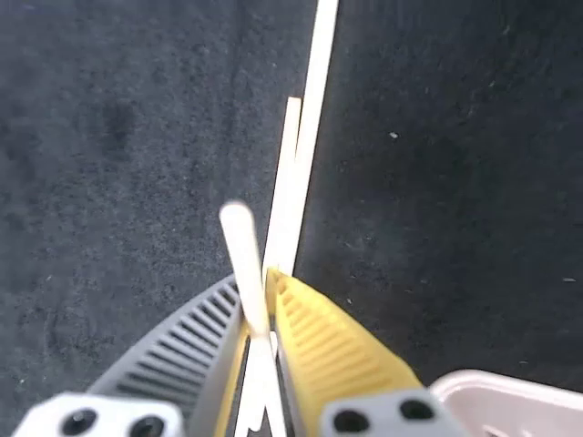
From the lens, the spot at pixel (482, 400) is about 18 cm away.
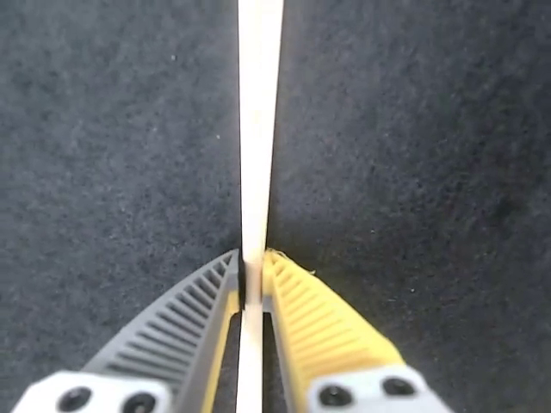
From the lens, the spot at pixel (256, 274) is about 13 cm away.
